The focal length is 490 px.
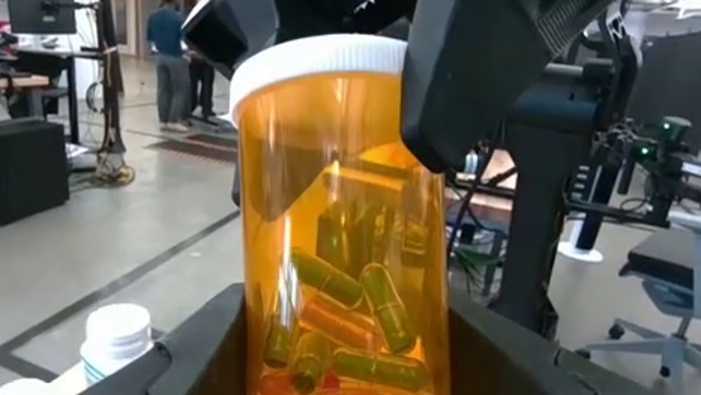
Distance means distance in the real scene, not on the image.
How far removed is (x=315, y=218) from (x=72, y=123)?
15.678 feet

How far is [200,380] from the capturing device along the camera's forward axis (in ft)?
0.203

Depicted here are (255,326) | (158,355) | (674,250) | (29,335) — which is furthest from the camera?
(29,335)

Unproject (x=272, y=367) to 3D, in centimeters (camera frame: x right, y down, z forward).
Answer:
(-1.4, 3.1, 8.5)

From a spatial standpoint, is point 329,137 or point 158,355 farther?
point 329,137

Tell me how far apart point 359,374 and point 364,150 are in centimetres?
4.0

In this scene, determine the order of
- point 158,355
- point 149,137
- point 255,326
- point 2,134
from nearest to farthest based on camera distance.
point 158,355 → point 255,326 → point 2,134 → point 149,137

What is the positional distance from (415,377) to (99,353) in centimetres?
28.0

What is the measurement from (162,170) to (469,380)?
4743 millimetres

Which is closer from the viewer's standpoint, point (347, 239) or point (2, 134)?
point (347, 239)

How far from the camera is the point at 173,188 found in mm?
3981

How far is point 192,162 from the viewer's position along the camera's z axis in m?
4.820

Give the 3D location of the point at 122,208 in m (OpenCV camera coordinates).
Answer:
(-1.690, 0.076, 3.450)

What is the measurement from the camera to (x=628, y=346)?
216.7 cm

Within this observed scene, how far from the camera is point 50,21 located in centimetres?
373.7

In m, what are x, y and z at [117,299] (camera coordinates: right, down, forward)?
(-1.151, 0.504, 2.278)

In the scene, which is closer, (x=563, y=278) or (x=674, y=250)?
(x=674, y=250)

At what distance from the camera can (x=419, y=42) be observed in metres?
0.094

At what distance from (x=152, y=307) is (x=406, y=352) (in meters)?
2.433

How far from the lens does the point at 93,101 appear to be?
461.3cm

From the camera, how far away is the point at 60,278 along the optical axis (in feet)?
7.860

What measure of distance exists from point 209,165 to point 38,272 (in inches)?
96.39

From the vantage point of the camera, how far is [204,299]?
2405 mm
